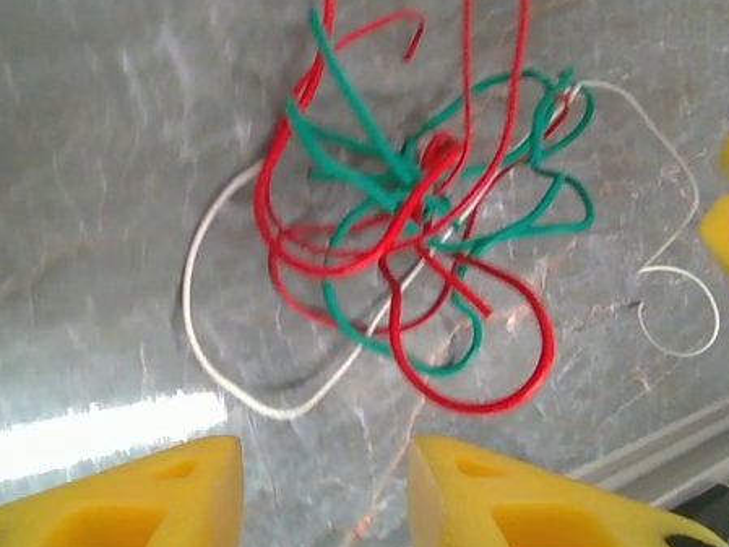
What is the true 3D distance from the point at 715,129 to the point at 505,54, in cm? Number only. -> 17.7
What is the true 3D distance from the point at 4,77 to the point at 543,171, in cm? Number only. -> 19.3
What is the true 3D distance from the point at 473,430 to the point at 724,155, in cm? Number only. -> 14.1
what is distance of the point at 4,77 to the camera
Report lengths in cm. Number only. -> 13.1
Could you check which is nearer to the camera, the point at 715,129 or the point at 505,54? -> point at 505,54
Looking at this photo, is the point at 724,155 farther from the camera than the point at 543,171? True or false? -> false
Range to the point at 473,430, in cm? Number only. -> 24.9
